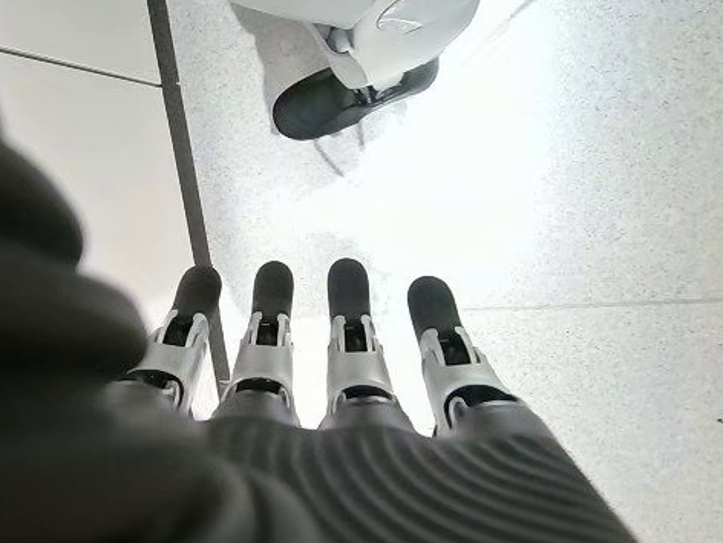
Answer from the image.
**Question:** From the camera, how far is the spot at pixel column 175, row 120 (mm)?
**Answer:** 484 mm

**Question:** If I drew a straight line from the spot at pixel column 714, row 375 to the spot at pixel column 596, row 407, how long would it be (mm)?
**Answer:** 126 mm

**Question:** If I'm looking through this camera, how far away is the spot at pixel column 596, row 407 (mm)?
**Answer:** 607 mm

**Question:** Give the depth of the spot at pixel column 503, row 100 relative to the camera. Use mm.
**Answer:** 528 mm

